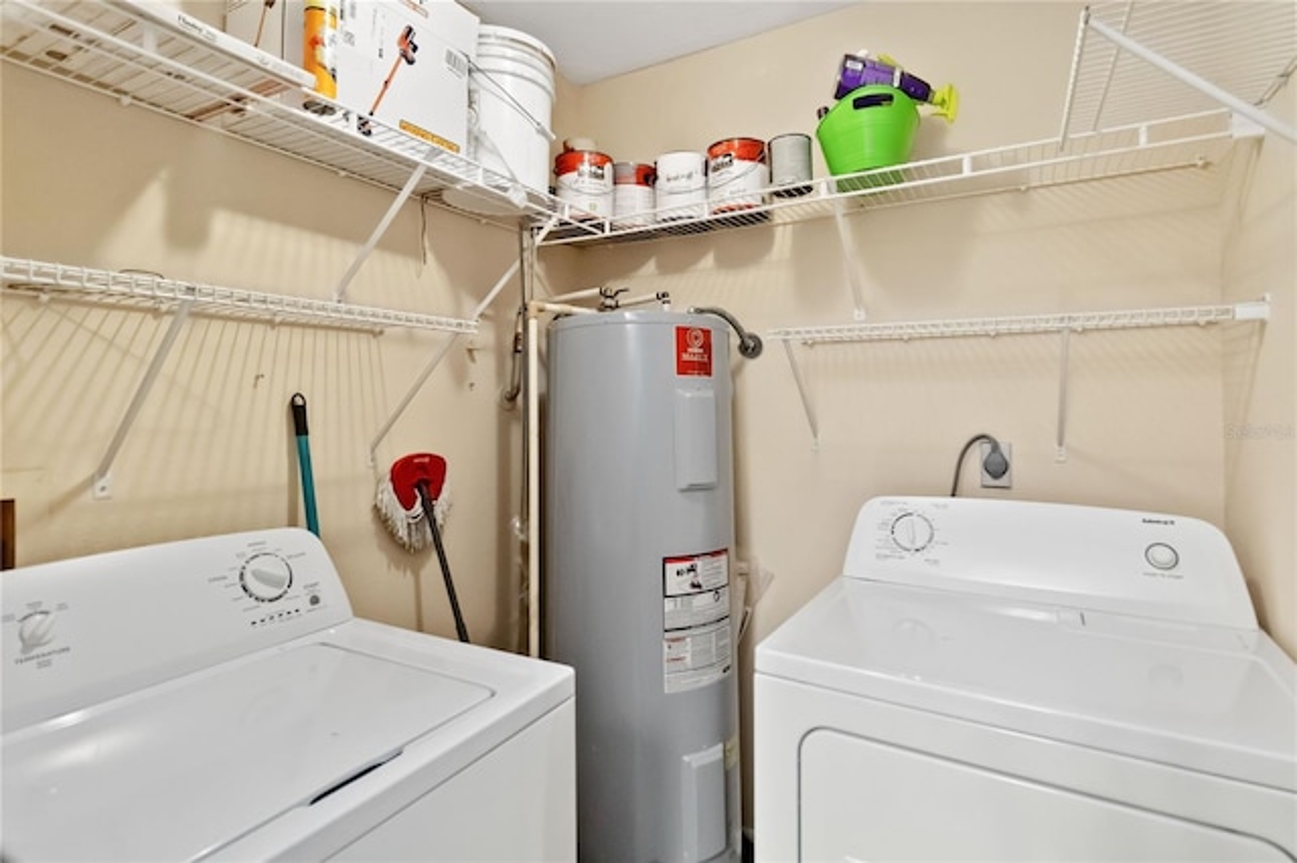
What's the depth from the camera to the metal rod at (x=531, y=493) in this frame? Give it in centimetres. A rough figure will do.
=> 183 centimetres
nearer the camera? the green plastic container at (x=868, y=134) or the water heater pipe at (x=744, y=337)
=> the green plastic container
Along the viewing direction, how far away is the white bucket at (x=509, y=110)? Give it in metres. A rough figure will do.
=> 1.66 metres
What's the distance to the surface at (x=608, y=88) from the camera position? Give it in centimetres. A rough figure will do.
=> 223 centimetres
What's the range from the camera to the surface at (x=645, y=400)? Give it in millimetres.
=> 1691 millimetres
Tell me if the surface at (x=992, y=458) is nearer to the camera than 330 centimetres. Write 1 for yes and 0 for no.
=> 1
